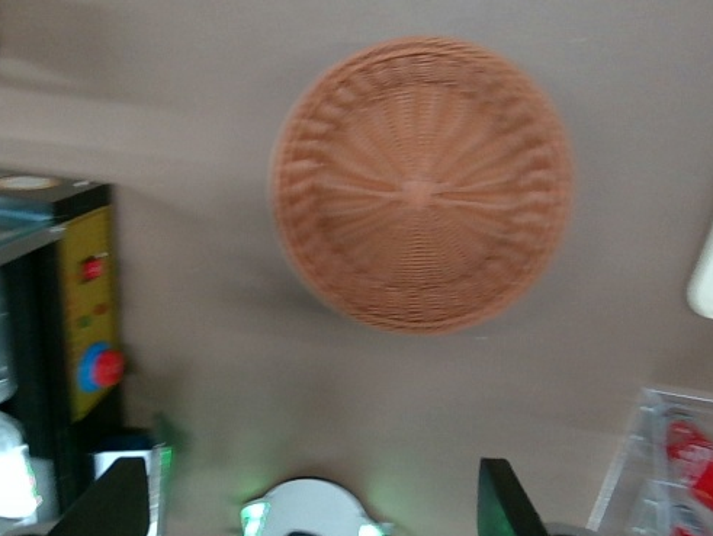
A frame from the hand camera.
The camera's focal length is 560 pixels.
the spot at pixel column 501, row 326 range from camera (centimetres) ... 64.9
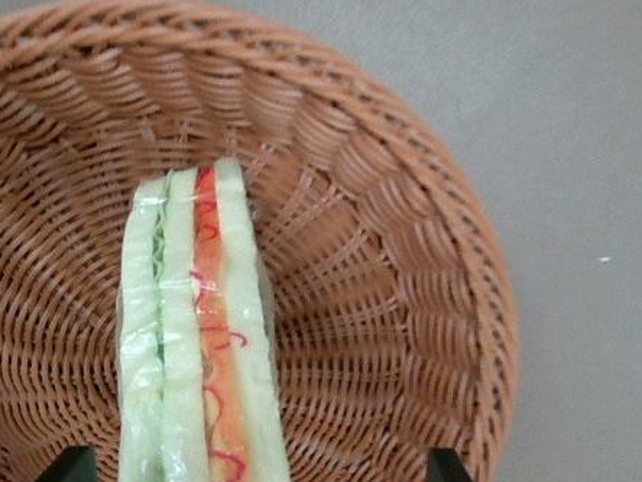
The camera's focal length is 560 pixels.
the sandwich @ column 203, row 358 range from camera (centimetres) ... 17.6
